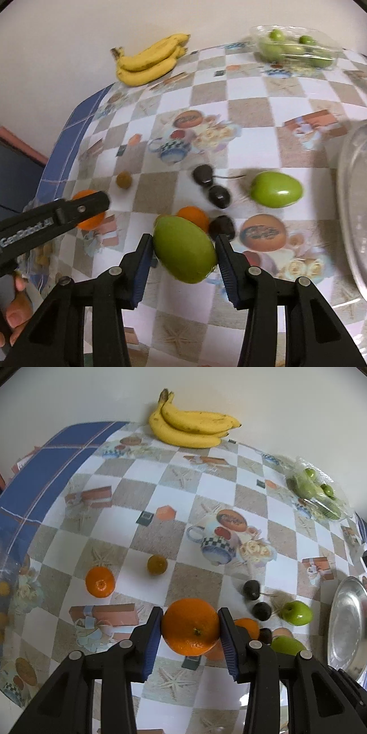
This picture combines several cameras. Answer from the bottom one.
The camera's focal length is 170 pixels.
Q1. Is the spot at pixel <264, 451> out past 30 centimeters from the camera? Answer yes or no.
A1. yes

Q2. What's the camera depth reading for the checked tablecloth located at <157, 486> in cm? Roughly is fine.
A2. 28 centimeters

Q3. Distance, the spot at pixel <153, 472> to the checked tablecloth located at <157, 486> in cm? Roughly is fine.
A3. 4 centimeters

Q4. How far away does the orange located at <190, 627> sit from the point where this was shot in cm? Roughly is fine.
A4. 9 centimeters

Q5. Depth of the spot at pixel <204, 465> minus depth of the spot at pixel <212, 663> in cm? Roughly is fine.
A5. 14 centimeters

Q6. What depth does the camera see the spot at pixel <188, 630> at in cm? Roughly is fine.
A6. 9 centimeters

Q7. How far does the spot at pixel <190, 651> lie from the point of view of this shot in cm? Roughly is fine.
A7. 9 centimeters

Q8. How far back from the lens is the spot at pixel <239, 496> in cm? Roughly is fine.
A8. 29 centimeters

